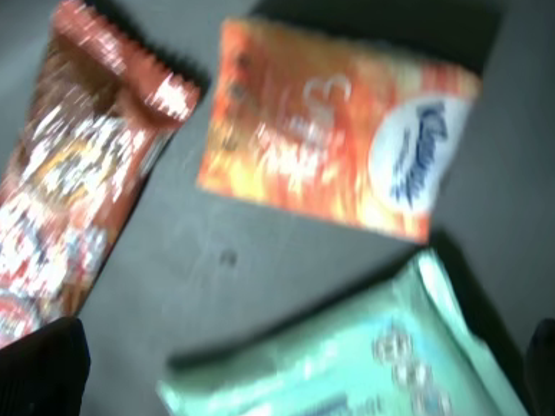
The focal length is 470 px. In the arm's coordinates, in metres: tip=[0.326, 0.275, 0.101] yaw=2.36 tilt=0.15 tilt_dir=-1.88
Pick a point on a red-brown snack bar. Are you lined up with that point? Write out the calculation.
Red-brown snack bar: at (56, 201)
Spot straight below the gripper: (315, 205)
Error right in the picture ≈ -0.088 m
Error up in the picture ≈ 0.004 m
Picture right, in the arm's axes = (cos(yaw), sin(yaw)) = (cos(2.36), sin(2.36)) = (-0.710, 0.704)
Picture up, in the arm's axes = (-sin(yaw), cos(yaw)) = (-0.704, -0.710)
Move = error right · picture right + error up · picture up = -0.088 · (-0.710, 0.704) + 0.004 · (-0.704, -0.710) = (0.060, -0.065) m
Goal = tip + move = (0.326, 0.275) + (0.060, -0.065) = (0.386, 0.210) m
Length of the move = √(0.060² + (-0.065)²) = 0.088 m
Lined up (within 0.02 m)? 0.088 ≥ 0.02, so no
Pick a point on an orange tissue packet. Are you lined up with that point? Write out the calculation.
Orange tissue packet: at (334, 129)
Spot straight below the gripper: (315, 205)
Error right in the picture ≈ 0.006 m
Error up in the picture ≈ 0.035 m
Picture right, in the arm's axes = (cos(yaw), sin(yaw)) = (cos(2.36), sin(2.36)) = (-0.710, 0.704)
Picture up, in the arm's axes = (-sin(yaw), cos(yaw)) = (-0.704, -0.710)
Move = error right · picture right + error up · picture up = 0.006 · (-0.710, 0.704) + 0.035 · (-0.704, -0.710) = (-0.029, -0.021) m
Goal = tip + move = (0.326, 0.275) + (-0.029, -0.021) = (0.297, 0.254) m
Length of the move = √((-0.029)² + (-0.021)²) = 0.036 m
Lined up (within 0.02 m)? 0.036 ≥ 0.02, so no
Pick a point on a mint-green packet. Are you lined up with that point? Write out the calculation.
Mint-green packet: at (343, 373)
Spot straight below the gripper: (315, 205)
Error right in the picture ≈ 0.013 m
Error up in the picture ≈ -0.058 m
Picture right, in the arm's axes = (cos(yaw), sin(yaw)) = (cos(2.36), sin(2.36)) = (-0.710, 0.704)
Picture up, in the arm's axes = (-sin(yaw), cos(yaw)) = (-0.704, -0.710)
Move = error right · picture right + error up · picture up = 0.013 · (-0.710, 0.704) + (-0.058) · (-0.704, -0.710) = (0.032, 0.050) m
Goal = tip + move = (0.326, 0.275) + (0.032, 0.050) = (0.358, 0.325) m
Length of the move = √(0.032² + 0.050²) = 0.059 m
Lined up (within 0.02 m)? 0.059 ≥ 0.02, so no
